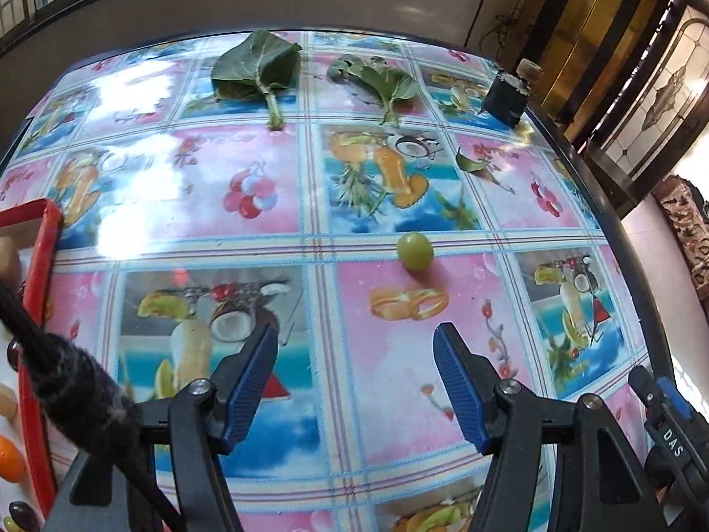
> teleop here, will the green fruit at pixel (414,247) fit between the pads at 1.8 inches open?
yep
> I want to know how far the green fruit at pixel (414,247) is from the camera. Use inches.
7.4
